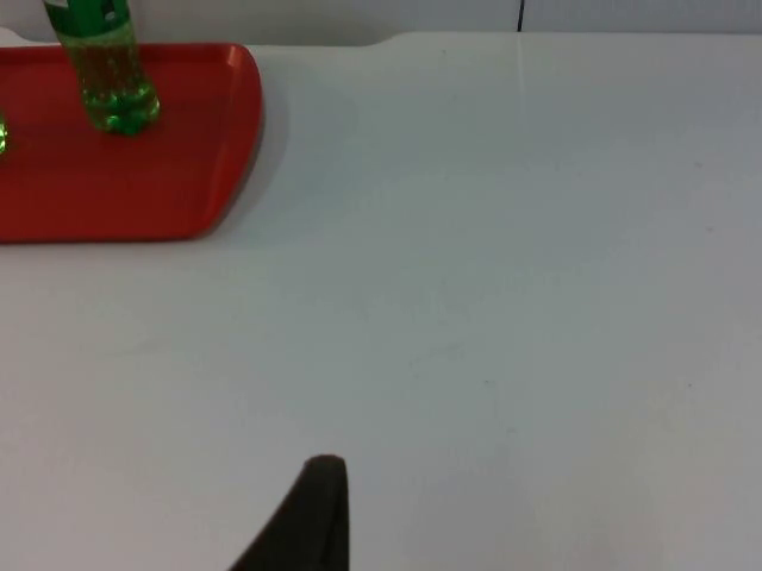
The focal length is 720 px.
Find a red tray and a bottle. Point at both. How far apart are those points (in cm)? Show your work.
Red tray: at (77, 183), depth ≈ 58.9 cm
Bottle: at (93, 29), depth ≈ 55.0 cm
Offset across the image ≈ 11.3 cm
Depth offset = 58.9 − 55.0 = 3.9 cm
Straight-line distance = √(offset across the image² + depth offset²) = √(11.3² + 3.9²) = 12.0 cm
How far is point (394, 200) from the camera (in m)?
0.574
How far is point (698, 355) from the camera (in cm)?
47.2
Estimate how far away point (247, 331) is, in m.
0.495
